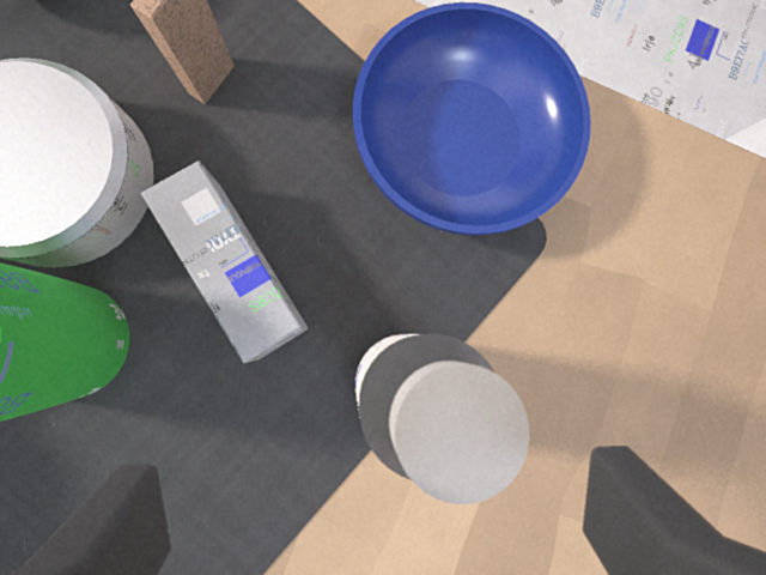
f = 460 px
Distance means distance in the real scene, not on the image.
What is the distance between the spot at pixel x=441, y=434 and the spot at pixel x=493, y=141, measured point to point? 0.175 m
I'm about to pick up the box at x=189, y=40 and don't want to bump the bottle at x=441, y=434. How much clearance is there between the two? 0.145 m
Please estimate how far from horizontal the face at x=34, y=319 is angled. 89 deg
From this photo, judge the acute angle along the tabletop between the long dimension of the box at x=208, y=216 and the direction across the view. 58 deg
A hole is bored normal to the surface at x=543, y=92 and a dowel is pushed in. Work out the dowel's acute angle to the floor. 48 deg
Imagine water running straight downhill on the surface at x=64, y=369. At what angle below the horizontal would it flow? 89 deg
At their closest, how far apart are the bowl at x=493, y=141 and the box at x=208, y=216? 0.060 m
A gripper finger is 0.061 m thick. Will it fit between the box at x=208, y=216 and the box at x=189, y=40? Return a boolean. False
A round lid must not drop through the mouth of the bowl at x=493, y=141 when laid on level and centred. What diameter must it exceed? 0.103 m
